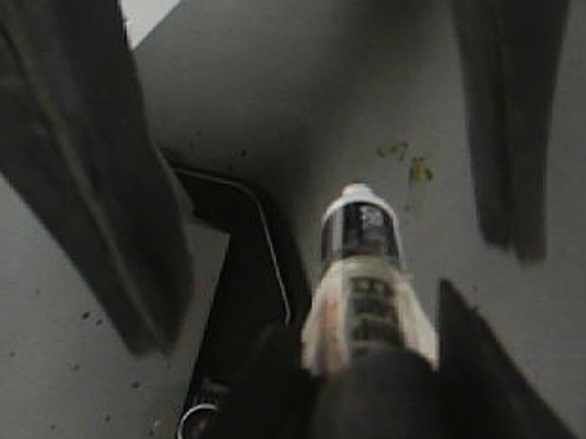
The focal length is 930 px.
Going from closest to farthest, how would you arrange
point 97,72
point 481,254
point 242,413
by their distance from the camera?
point 242,413, point 97,72, point 481,254

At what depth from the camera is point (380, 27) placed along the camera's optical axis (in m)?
1.238

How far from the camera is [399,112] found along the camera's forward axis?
121.2 cm

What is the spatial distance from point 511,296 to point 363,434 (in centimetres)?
109.8

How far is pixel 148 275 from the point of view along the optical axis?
13.9cm

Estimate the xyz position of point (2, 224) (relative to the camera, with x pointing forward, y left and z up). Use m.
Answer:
(0.615, 0.184, -0.002)

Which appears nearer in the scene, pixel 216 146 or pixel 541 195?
pixel 541 195

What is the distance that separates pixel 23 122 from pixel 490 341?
0.218 feet

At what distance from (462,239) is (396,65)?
0.819 feet

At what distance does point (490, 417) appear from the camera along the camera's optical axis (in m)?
0.091

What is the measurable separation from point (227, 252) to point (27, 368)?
0.392m

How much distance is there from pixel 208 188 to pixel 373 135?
0.811 ft

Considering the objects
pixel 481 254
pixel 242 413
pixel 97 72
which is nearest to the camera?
pixel 242 413

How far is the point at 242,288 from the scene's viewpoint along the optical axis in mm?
1031

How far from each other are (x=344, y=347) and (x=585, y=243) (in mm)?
1108

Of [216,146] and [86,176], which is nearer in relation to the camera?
[86,176]

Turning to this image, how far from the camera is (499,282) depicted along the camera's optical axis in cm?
115.5

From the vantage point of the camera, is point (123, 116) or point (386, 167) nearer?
point (123, 116)

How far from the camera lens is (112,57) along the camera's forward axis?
133mm

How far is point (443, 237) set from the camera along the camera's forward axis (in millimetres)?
1173

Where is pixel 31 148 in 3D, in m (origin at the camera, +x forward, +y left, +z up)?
(0.128, 0.035, 0.010)

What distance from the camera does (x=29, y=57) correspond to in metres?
0.120

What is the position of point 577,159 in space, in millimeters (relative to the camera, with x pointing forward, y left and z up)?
(1172, -365, 76)
